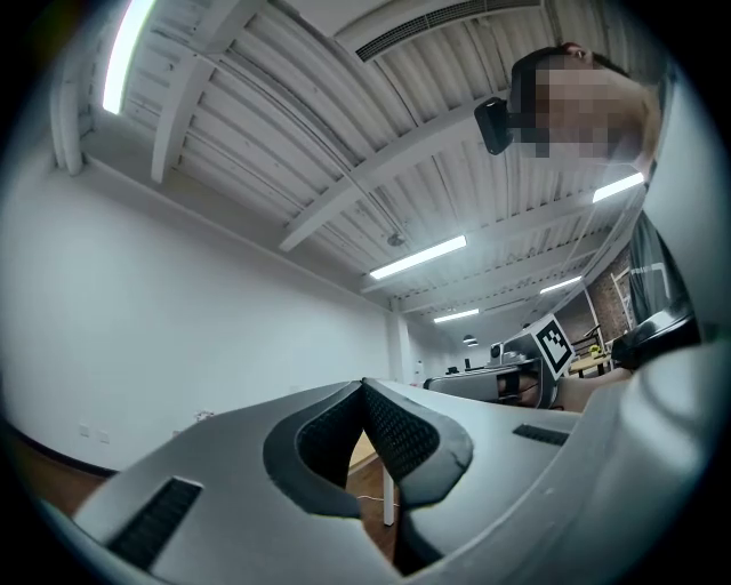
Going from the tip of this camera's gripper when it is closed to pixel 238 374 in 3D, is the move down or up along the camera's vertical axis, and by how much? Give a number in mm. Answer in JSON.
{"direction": "down", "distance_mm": 746}

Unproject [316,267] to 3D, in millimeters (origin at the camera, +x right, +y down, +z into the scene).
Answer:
(-706, -331, 2430)

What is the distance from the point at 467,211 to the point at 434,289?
2.240 m

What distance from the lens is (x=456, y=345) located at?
466.0 cm

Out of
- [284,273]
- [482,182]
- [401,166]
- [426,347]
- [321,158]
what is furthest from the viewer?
[426,347]

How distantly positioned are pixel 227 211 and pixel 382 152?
5.578 ft

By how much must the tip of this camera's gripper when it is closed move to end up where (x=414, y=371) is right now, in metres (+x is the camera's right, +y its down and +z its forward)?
(1.192, 1.967, 3.848)

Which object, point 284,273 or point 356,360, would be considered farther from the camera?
point 356,360

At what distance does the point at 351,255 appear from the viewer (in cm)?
266.4

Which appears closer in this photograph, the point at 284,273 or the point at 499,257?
the point at 284,273

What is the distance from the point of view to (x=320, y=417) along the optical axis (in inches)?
2.59

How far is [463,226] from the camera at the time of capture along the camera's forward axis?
6.952 feet

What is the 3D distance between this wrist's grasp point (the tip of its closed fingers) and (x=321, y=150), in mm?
1629

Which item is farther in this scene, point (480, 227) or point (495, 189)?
point (480, 227)

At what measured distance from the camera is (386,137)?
117.1cm

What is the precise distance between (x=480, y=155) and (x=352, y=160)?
1.241 meters

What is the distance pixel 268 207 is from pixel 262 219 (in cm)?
20.9

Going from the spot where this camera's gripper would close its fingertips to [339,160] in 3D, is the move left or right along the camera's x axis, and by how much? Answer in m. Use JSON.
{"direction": "left", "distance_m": 0.244}

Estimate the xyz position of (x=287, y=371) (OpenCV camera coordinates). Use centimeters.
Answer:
(-89.4, 92.9, 175.9)

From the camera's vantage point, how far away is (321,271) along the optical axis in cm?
249.3

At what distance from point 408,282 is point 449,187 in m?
2.195

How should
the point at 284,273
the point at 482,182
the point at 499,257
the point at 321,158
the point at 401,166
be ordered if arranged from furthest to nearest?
the point at 499,257 > the point at 284,273 > the point at 482,182 > the point at 321,158 > the point at 401,166

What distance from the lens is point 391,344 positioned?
12.326 ft

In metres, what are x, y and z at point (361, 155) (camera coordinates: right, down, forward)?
(-0.038, -1.219, 1.321)

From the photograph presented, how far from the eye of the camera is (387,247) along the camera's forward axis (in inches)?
99.42

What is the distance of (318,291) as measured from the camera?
248.6 cm

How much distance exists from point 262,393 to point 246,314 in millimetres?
832
